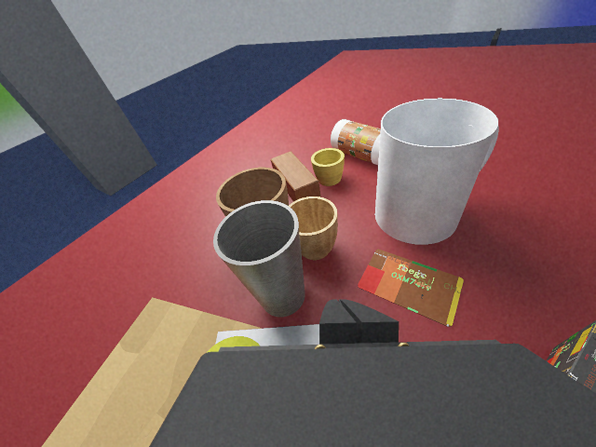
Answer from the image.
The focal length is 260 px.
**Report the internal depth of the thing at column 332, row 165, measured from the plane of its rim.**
3.2 centimeters

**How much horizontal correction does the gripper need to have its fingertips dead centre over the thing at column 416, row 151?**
18.5 centimeters

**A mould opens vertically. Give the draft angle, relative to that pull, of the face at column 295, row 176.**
90°

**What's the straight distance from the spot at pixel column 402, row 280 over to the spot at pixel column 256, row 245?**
14.8 centimeters

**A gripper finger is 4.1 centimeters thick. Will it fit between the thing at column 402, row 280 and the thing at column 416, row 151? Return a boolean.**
false

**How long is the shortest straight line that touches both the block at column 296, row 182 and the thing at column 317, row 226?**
4.7 centimeters

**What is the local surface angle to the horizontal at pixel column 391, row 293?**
0°

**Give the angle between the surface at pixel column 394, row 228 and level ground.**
90°

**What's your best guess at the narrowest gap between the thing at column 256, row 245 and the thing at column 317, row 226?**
1.2 centimeters

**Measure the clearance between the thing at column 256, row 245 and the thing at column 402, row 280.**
5.4 centimeters

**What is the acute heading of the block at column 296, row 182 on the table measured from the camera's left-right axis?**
66°

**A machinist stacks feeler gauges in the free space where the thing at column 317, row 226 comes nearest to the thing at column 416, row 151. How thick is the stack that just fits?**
5.4 centimeters

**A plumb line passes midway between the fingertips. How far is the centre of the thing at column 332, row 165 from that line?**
24.8 centimeters

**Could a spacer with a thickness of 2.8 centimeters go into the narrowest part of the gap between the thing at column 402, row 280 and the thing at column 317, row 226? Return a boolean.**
true

